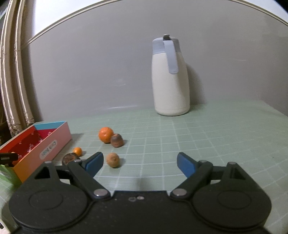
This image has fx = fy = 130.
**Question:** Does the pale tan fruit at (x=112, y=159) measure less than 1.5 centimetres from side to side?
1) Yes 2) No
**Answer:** 2

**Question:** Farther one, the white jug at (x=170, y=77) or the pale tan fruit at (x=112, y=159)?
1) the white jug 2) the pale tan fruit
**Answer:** 1

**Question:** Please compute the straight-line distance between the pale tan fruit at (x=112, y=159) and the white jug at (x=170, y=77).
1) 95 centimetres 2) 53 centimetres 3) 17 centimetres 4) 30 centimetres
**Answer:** 4

